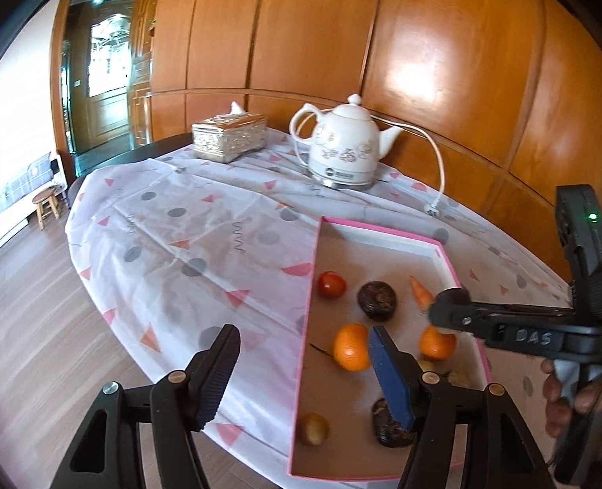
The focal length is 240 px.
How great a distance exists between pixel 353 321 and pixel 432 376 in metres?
0.170

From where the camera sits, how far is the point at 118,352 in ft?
0.650

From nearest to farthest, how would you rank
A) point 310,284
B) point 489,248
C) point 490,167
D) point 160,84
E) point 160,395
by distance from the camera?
point 160,395, point 310,284, point 489,248, point 490,167, point 160,84

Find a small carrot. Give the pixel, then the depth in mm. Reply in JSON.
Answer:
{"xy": [419, 293], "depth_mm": 259}

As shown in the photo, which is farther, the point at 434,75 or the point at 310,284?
the point at 434,75

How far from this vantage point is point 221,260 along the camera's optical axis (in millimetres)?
284

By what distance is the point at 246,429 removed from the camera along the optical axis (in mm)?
154

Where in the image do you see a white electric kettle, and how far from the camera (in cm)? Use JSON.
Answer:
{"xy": [350, 147], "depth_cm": 43.4}

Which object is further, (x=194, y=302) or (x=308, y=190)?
(x=308, y=190)

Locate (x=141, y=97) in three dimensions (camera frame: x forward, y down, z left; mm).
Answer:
(1539, -1364, 1426)

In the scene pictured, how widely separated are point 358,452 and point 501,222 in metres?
0.589

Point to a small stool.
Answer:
[45, 204]

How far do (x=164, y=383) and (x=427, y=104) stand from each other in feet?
2.038

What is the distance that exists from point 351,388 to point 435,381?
13.6cm

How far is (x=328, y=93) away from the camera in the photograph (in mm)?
555

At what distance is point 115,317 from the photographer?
0.214 metres

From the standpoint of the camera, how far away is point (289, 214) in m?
0.378

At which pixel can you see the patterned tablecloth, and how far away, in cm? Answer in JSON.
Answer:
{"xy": [186, 233], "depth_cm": 31.6}

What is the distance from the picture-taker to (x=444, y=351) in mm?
183

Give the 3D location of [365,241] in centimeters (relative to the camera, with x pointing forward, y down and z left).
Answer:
(34.0, -0.5, -9.3)

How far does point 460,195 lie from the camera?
0.487 m

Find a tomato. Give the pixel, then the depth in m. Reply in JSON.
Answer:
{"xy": [332, 284], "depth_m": 0.244}

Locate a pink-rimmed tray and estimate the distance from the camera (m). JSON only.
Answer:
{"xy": [304, 329], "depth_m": 0.188}
